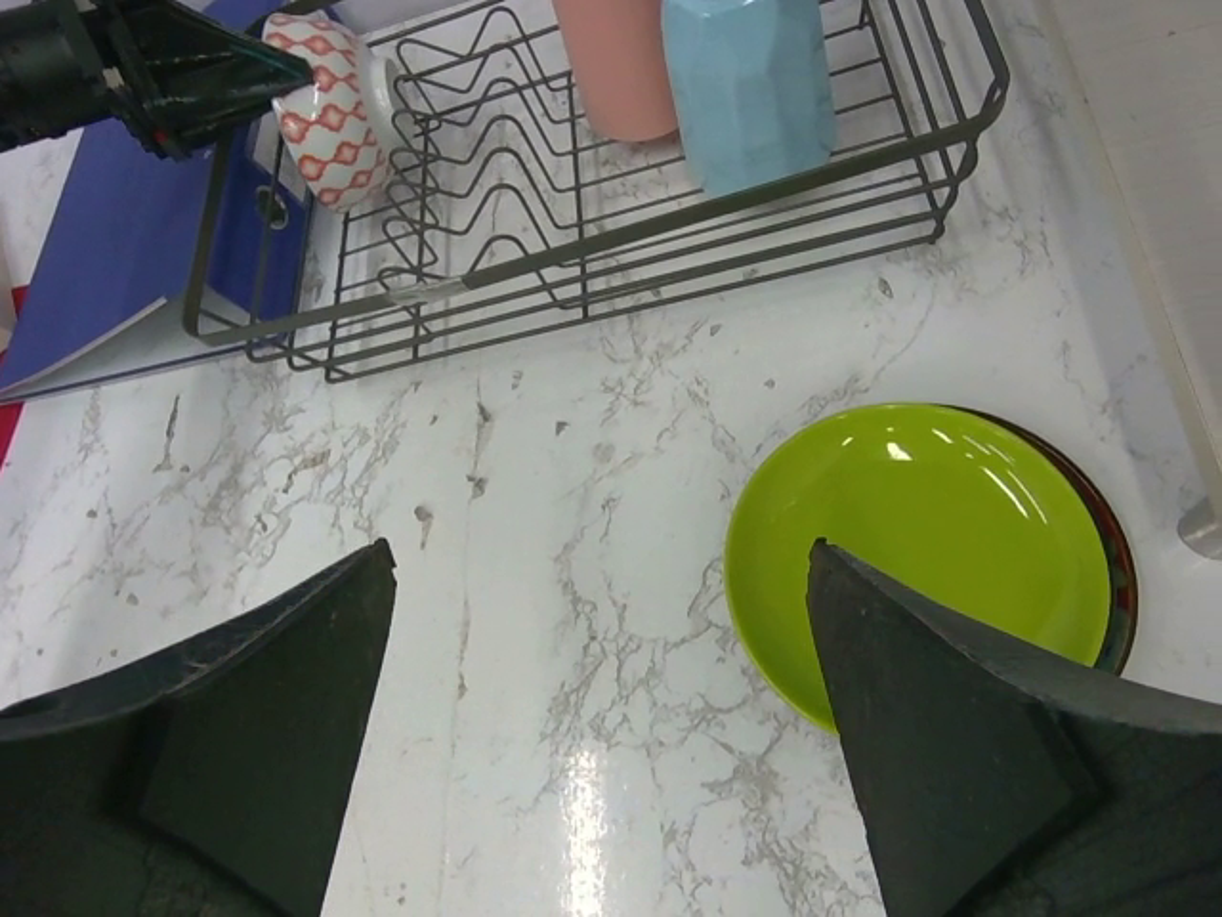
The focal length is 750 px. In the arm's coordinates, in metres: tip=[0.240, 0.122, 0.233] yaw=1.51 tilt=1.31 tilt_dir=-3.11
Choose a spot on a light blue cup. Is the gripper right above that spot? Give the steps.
Light blue cup: at (745, 58)
Spot straight below the gripper: (758, 696)
Offset right in the picture ≈ 0.036 m
Offset up in the picture ≈ 0.264 m
Picture right, in the arm's axes = (cos(yaw), sin(yaw)) = (cos(1.51), sin(1.51)) = (0.061, 0.998)
Picture up, in the arm's axes = (-sin(yaw), cos(yaw)) = (-0.998, 0.061)
Move = offset right × picture right + offset up × picture up = 0.036 × (0.061, 0.998) + 0.264 × (-0.998, 0.061) = (-0.261, 0.052) m
New position = tip + move = (0.240, 0.122) + (-0.261, 0.052) = (-0.021, 0.174) m
Length of the move = √((-0.261)² + 0.052²) = 0.266 m
Lined up (within 0.02 m)? 0.266 ≥ 0.02, so no
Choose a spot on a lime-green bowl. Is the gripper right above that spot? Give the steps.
Lime-green bowl: at (930, 491)
Spot straight below the gripper: (758, 696)
Offset right in the picture ≈ 0.087 m
Offset up in the picture ≈ 0.082 m
Picture right, in the arm's axes = (cos(yaw), sin(yaw)) = (cos(1.51), sin(1.51)) = (0.061, 0.998)
Picture up, in the arm's axes = (-sin(yaw), cos(yaw)) = (-0.998, 0.061)
Move = offset right × picture right + offset up × picture up = 0.087 × (0.061, 0.998) + 0.082 × (-0.998, 0.061) = (-0.077, 0.092) m
New position = tip + move = (0.240, 0.122) + (-0.077, 0.092) = (0.163, 0.214) m
Length of the move = √((-0.077)² + 0.092²) = 0.120 m
Lined up (within 0.02 m)? 0.120 ≥ 0.02, so no
